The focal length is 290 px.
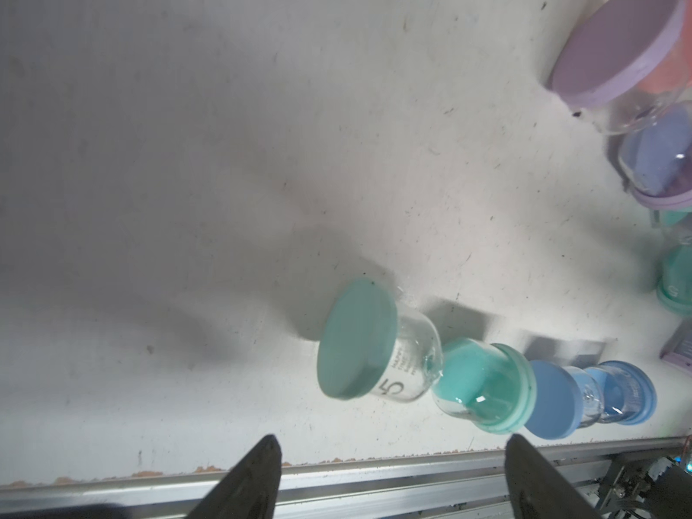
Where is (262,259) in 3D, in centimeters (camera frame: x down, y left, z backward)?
(0.1, 3.3, -12.2)

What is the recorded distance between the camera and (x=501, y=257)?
162mm

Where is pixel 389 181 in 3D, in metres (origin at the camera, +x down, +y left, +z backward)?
(-0.032, -0.020, -0.131)

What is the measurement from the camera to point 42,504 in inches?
4.62

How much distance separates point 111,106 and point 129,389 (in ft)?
0.311

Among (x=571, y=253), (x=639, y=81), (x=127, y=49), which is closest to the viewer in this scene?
(x=127, y=49)

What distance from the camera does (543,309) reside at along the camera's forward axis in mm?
185

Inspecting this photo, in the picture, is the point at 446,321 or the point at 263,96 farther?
the point at 446,321

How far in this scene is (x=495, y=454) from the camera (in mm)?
211

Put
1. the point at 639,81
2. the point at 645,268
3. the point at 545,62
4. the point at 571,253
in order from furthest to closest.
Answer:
the point at 645,268 → the point at 571,253 → the point at 545,62 → the point at 639,81

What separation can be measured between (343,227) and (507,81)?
103 mm

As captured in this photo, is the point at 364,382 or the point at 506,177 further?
the point at 506,177

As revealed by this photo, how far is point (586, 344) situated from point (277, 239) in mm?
248

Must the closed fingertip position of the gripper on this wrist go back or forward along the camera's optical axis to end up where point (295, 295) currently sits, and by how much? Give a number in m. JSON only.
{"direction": "forward", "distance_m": 0.037}

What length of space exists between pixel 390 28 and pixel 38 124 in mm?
117

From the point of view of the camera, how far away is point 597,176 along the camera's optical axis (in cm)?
17.1

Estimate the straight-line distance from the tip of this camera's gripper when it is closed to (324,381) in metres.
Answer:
0.033

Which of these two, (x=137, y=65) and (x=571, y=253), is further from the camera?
(x=571, y=253)

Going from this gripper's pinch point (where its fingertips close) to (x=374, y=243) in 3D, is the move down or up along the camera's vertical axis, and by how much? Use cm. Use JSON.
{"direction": "up", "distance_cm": 6.1}

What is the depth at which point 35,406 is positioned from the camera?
11.1cm

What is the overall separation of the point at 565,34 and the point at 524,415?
177mm

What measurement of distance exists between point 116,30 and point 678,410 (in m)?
0.603

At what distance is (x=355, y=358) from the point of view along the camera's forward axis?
0.107m

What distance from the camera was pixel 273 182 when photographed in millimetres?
116

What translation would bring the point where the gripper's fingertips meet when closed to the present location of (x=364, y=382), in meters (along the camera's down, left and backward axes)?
(-0.013, 0.002, -0.009)

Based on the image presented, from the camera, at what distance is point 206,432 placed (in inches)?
5.22

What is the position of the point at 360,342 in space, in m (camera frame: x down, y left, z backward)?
(0.029, -0.006, -0.107)
